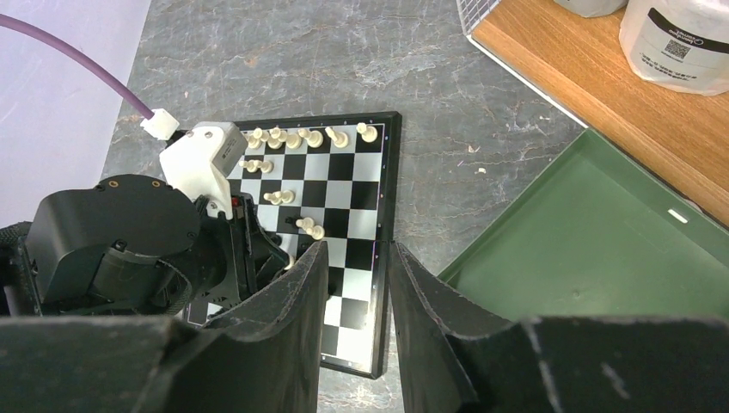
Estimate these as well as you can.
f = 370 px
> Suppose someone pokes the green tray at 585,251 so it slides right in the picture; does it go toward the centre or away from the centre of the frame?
Away from the centre
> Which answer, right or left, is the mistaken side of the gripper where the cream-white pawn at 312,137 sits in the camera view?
Right
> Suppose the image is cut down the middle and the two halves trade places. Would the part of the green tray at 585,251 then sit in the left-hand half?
Yes
